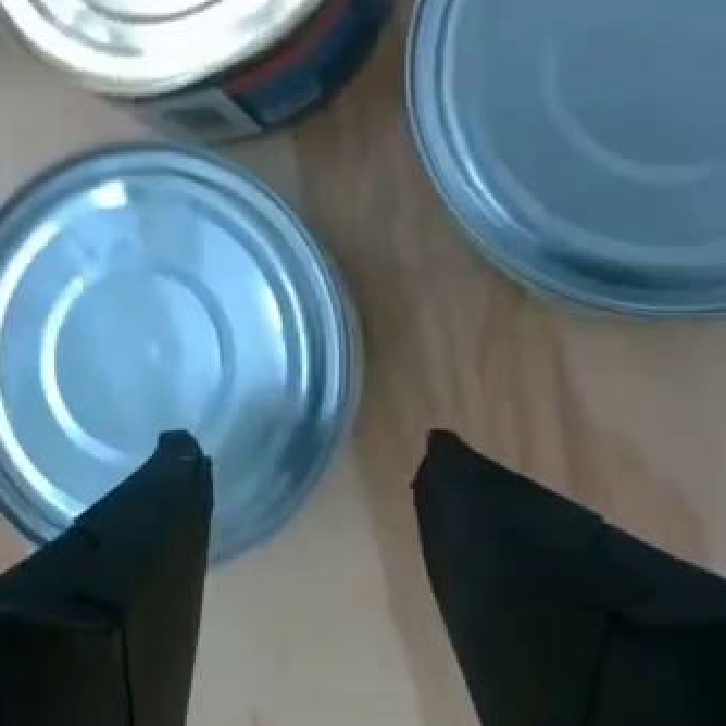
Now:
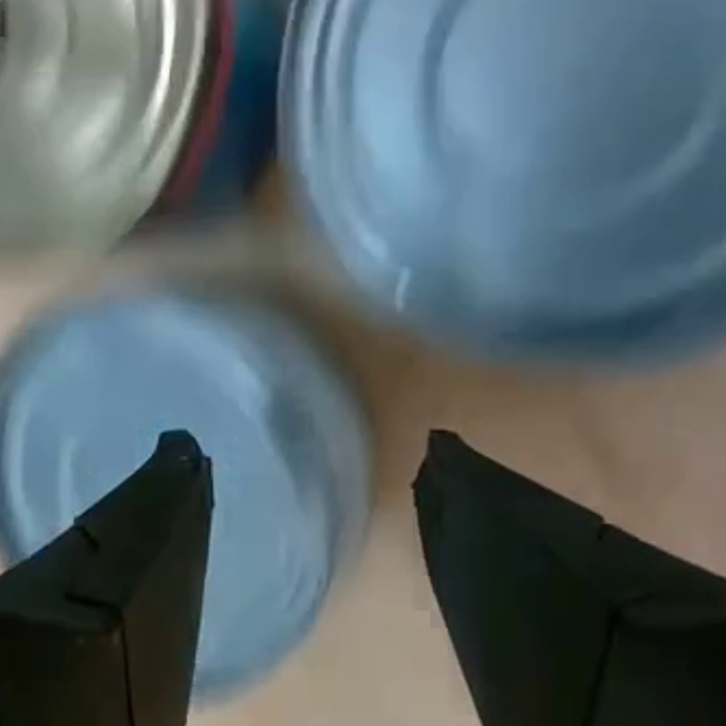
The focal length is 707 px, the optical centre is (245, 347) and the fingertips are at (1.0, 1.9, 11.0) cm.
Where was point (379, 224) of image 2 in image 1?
[480, 157]
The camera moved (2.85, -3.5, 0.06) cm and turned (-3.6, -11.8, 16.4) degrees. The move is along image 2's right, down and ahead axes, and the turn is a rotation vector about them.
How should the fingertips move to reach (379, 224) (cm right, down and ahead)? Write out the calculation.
In image 1: (480, 157)
Lens distortion: small
Corrected for the turn = (480, 157) rotated by (3.6, 11.8, -16.4) degrees = (582, 2)
Disparity in y = 2 - 224 = -222 px
Pixels from centre = 2 - 347 = -345 px
Depth = (focal length · move down - pixels from centre · move ahead) / disparity = (707 · (-3.5) - (-345) · 0.06) / (-222) = (-2474.5 - (-20.7)) / (-222) = -2453.8 / (-222) = 11.1 cm
Right of the camera = (x - centre x) · depth / focal length = (379 - 245) · 11.1 / 707 = 2.1 cm
Down from the camera = (y - centre y) · depth / focal length = (224 - 347) · 11.1 / 707 = -1.9 cm
From the fingertips = (right, down, depth) - fingertips = (2.1, -1.9, 11.1) - (1.0, 1.9, 11.0) = (1.1, -3.8, 0.1) cm
Between the fingers? no
